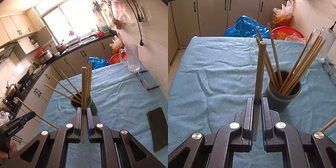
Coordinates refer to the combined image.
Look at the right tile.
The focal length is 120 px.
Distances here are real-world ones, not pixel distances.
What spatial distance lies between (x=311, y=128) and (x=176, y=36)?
5.683 feet

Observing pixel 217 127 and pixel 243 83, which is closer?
pixel 217 127

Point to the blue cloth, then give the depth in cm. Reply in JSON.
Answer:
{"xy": [222, 76], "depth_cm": 39.9}

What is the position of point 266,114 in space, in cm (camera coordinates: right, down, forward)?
(1.1, 2.5, 9.5)

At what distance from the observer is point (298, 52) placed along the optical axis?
21.40 inches

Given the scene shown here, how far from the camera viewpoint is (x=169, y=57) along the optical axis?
1222mm

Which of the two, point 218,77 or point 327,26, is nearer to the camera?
point 218,77

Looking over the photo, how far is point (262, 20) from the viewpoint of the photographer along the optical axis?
132.7 centimetres

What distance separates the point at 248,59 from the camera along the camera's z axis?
46.8 cm

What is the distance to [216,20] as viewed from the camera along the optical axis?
126.4cm

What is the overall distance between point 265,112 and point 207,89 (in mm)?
299

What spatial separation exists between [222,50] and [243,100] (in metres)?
0.25

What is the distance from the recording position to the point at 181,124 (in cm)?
27.8

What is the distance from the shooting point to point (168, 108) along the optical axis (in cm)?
29.4

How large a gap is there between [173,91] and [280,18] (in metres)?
1.15

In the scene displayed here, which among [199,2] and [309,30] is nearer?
[309,30]

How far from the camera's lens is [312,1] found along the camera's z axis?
2.419ft

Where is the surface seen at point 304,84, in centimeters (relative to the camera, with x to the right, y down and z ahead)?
(19.4, 0.4, 42.1)

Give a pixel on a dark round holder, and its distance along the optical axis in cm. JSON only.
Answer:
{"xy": [283, 96], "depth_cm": 26.5}
